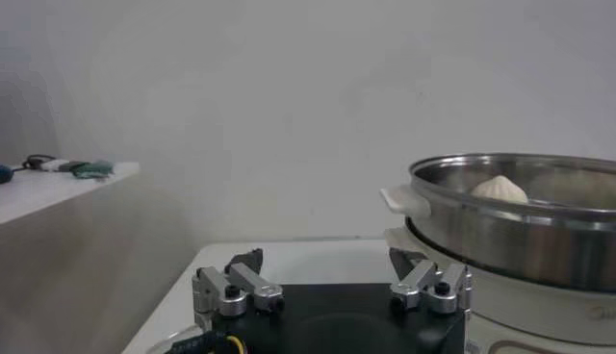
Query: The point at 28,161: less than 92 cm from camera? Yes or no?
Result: Yes.
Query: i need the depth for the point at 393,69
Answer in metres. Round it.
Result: About 0.65 m.
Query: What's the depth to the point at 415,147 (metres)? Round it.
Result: About 0.69 m.
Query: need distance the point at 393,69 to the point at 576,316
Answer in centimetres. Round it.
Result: About 51 cm.
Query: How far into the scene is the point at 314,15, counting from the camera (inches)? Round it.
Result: About 24 in.
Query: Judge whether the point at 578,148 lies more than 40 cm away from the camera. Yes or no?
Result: Yes.
